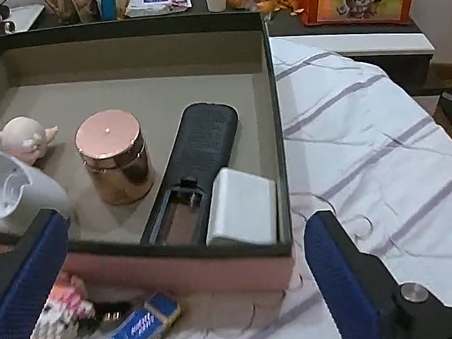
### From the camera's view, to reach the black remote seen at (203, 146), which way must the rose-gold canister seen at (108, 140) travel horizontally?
Right.

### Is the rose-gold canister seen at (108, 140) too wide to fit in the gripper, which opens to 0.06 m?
No.

